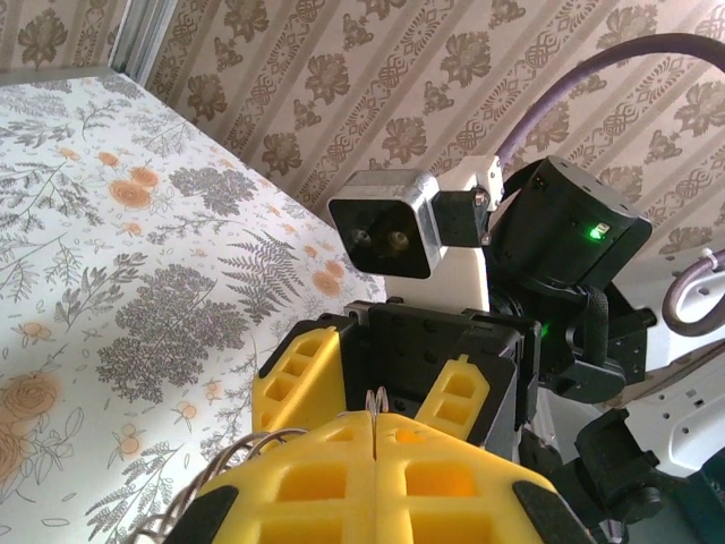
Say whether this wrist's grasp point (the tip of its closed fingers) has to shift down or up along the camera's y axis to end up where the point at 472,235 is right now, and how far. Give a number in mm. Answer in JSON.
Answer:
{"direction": "up", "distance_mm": 49}

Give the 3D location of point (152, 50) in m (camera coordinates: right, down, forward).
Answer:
(-0.319, -0.331, 0.651)

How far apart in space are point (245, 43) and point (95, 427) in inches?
21.76

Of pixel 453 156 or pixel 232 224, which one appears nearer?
pixel 232 224

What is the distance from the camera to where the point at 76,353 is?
0.310 m

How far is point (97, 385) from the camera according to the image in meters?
0.303

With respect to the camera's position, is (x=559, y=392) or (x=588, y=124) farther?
(x=588, y=124)

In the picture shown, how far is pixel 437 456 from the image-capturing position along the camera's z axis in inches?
2.80

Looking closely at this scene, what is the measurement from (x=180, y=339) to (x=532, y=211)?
29.5 cm

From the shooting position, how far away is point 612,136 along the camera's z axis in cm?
59.9

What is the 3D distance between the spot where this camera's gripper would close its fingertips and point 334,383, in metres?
0.104

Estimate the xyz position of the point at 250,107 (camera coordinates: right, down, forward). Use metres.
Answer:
(-0.176, -0.253, 0.672)

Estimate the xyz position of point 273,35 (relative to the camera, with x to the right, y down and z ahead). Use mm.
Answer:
(-131, -334, 619)

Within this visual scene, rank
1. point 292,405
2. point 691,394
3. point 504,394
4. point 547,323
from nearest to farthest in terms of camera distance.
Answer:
point 504,394 → point 292,405 → point 547,323 → point 691,394

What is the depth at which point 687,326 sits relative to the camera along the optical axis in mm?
270

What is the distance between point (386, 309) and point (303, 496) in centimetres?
13.7

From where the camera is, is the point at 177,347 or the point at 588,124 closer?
the point at 177,347

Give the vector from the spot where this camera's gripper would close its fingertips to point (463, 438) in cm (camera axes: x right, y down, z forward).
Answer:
(3.0, 1.9, 4.8)

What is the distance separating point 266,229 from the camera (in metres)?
0.560

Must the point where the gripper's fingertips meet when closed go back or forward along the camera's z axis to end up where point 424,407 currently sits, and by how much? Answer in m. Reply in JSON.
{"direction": "forward", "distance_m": 0.062}

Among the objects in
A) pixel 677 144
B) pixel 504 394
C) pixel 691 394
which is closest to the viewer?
pixel 504 394

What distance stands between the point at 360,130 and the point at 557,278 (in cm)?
48.5

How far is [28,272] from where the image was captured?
1.085ft

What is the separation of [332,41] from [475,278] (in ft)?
1.745

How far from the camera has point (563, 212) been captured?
0.219m

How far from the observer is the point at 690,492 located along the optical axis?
2.144 ft

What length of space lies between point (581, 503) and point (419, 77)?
553 millimetres
